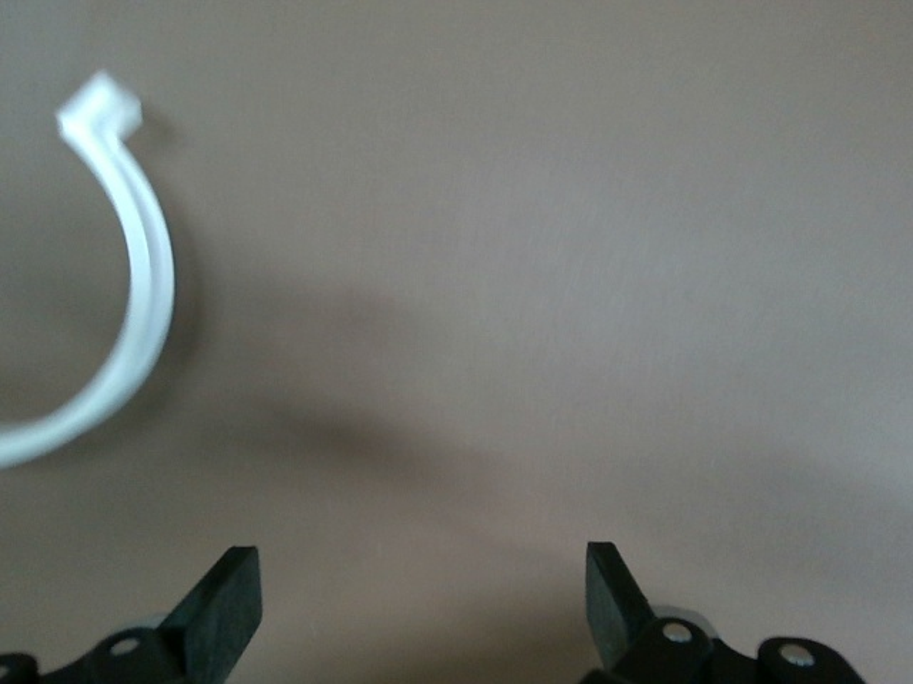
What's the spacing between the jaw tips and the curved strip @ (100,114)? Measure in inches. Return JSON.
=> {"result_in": 8.4}
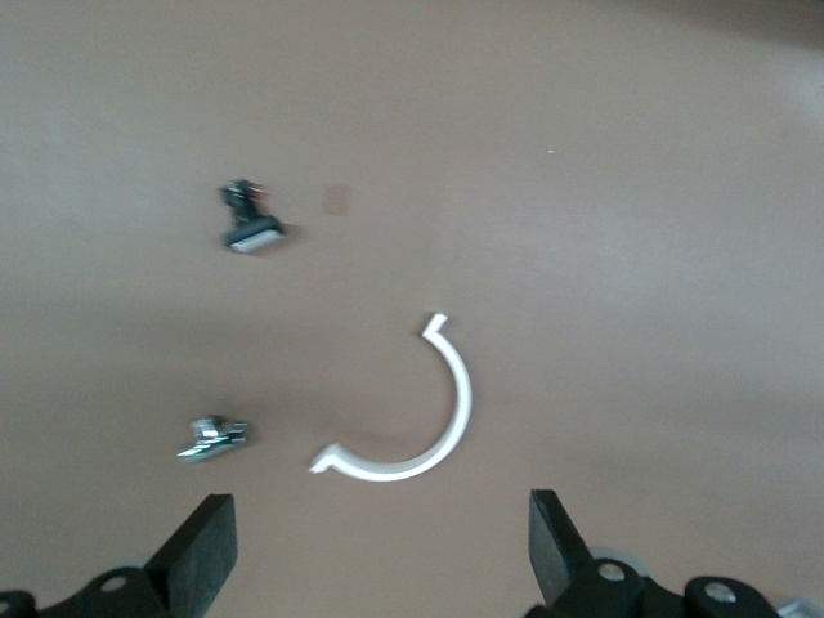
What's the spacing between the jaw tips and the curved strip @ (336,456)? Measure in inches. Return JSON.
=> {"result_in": 13.3}
